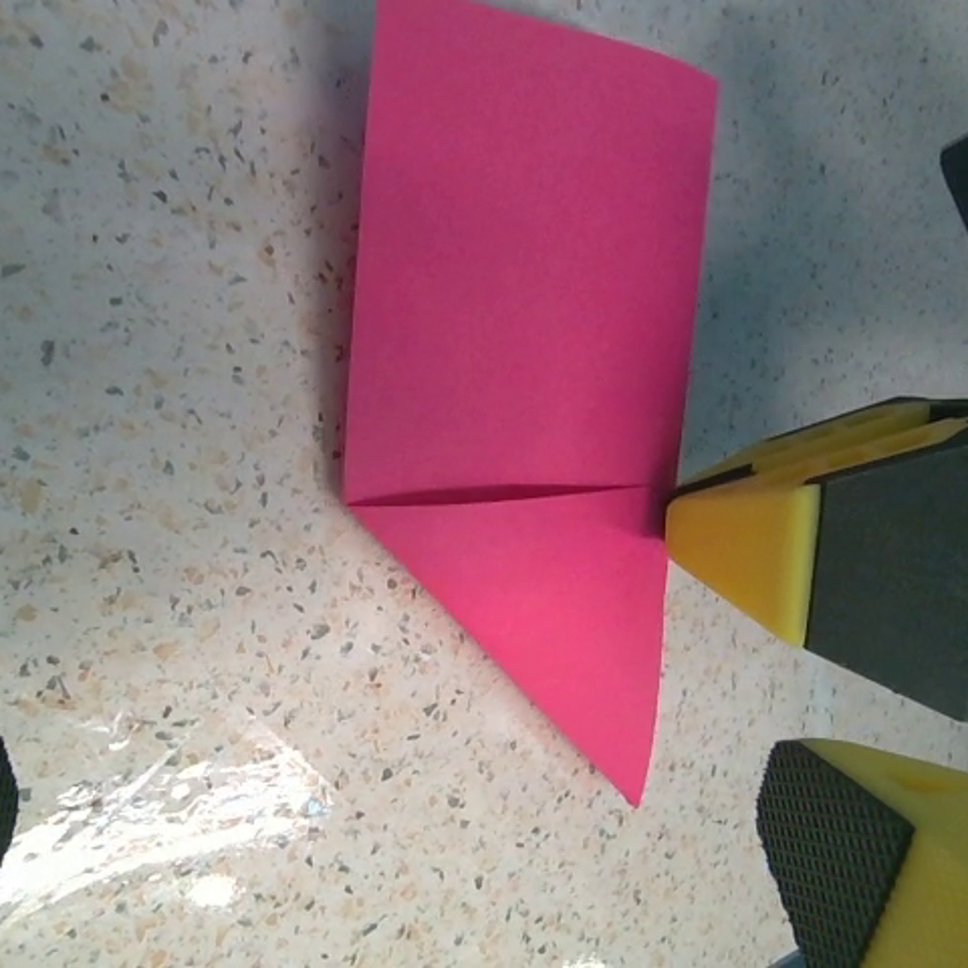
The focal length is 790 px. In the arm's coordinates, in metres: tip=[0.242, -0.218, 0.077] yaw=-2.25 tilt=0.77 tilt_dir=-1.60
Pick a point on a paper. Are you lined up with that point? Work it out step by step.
Paper: at (539, 162)
Going straight down, the gripper lands at: (167, 652)
Gap right in the picture: about 0.077 m
Gap up in the picture: about 0.101 m
Picture right, in the arm's axes = (cos(yaw), sin(yaw)) = (cos(-2.25), sin(-2.25)) = (-0.628, -0.778)
Picture up, in the arm's axes = (-sin(yaw), cos(yaw)) = (0.778, -0.628)
Move = gap right * picture right + gap up * picture up = 0.077 * (-0.628, -0.778) + 0.101 * (0.778, -0.628) = (0.030, -0.123) m
Target = tip + move = (0.242, -0.218) + (0.030, -0.123) = (0.272, -0.341) m
Length of the move = sqrt(0.030^2 + (-0.123)^2) = 0.127 m
Lined up (within 0.02 m)? 0.127 >= 0.02, so no
